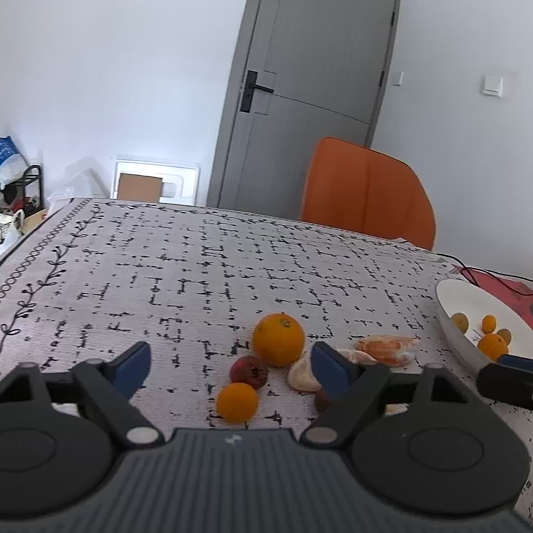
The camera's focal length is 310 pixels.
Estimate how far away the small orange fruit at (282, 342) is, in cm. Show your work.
Real span: about 3.8 cm
Opposite edges: (260, 320), (298, 358)
Span in the image = sqrt((298 - 260)^2 + (358 - 320)^2) = 54 px
Depth = focal length * real span / span in the image = 310 * 3.8 / 54 = 21.8 cm
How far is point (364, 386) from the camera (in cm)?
7.9
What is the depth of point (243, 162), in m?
1.552
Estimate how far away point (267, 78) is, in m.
1.327
